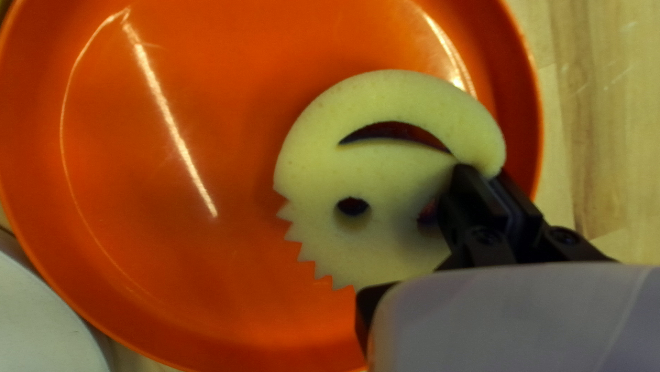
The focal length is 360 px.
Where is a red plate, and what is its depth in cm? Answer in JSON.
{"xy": [206, 276], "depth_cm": 21.1}
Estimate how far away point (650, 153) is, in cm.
21.3
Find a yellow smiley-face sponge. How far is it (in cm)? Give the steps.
Position in the image: (385, 172)
Endpoints: (317, 278), (439, 78)
Size in pixels = sqrt((439 - 317)^2 + (278 - 78)^2) = 234 px
Physical size: about 10.3 cm
Depth = focal length * physical size / size in pixels = 360 * 10.3 / 234 = 15.8 cm
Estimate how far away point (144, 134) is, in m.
0.17
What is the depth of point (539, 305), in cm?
6.9
